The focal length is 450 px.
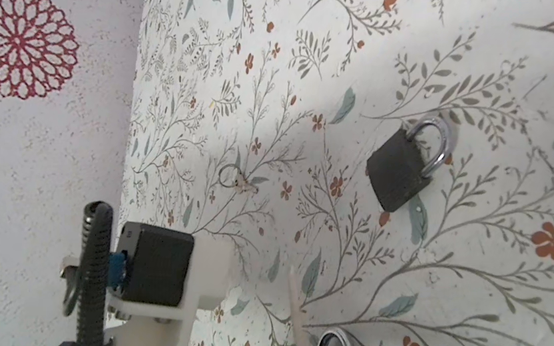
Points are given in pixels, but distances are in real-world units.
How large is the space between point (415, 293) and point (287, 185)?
0.14 meters

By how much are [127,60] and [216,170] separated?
1.576 ft

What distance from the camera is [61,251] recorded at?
755 mm

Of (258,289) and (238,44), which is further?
(238,44)

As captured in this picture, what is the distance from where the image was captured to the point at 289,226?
0.32 meters

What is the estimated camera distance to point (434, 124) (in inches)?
8.37

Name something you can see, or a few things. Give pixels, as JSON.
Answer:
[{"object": "key", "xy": [299, 335]}]

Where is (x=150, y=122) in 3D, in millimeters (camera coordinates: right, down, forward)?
(-175, -66, 651)

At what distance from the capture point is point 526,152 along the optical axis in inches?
7.08

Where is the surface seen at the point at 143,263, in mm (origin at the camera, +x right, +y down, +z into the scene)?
(-55, 35, 193)

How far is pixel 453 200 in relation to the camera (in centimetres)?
20.8

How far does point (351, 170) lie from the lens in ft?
0.90

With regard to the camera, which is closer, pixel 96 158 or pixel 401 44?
pixel 401 44

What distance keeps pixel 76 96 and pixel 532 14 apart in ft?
2.45

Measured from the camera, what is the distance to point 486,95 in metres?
0.20

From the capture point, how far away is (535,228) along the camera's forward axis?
0.566 feet

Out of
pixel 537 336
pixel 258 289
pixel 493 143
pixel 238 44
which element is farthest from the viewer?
pixel 238 44

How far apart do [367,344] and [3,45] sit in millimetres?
734
